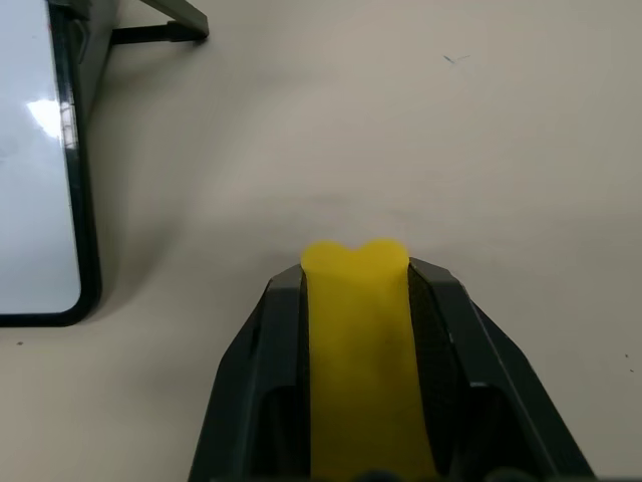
1. I need the actual distance from point (366,357) to point (495,367), not the on-screen one. (in cm)
3.0
2. what is distance between point (60,26) and point (273,356)
(in cm)
11.1
3. Estimate the true distance between point (162,283) and point (437,181). (in cm)
9.9
4. Depth of point (437,181) minus depth of point (273,356)? (in cm)
7.3
5. From the camera's point of view, is point (162,283) or point (495,367) farther away?
point (162,283)
6. If I'm looking through this camera, how far away is point (60,26)? (in cm)
10.9
